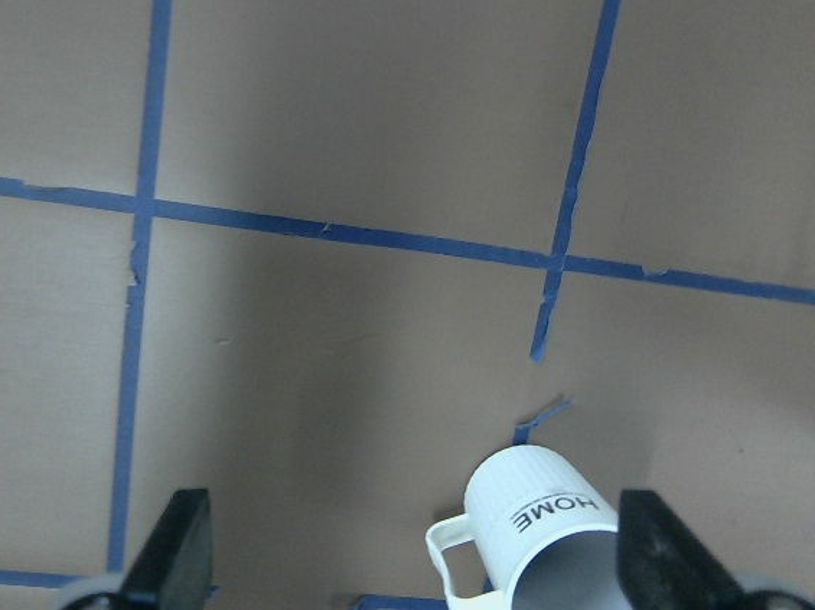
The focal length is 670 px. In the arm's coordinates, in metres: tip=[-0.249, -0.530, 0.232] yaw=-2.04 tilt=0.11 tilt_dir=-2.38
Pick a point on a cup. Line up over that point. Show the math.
Cup: pixel (541, 527)
Where the gripper would land: (338, 305)
Gap right in the picture ≈ 0.094 m
Gap up in the picture ≈ -0.101 m
Picture right, in the arm's axes = (cos(yaw), sin(yaw)) = (cos(-2.04), sin(-2.04)) = (-0.452, -0.892)
Picture up, in the arm's axes = (-sin(yaw), cos(yaw)) = (0.892, -0.452)
Move = gap right * picture right + gap up * picture up = 0.094 * (-0.452, -0.892) + (-0.101) * (0.892, -0.452) = (-0.133, -0.038) m
Goal = tip + move = (-0.249, -0.530) + (-0.133, -0.038) = (-0.382, -0.568) m
Distance to move = sqrt((-0.133)^2 + (-0.038)^2) = 0.138 m
Lined up before moving (within 0.02 m)? 0.138 >= 0.02, so no
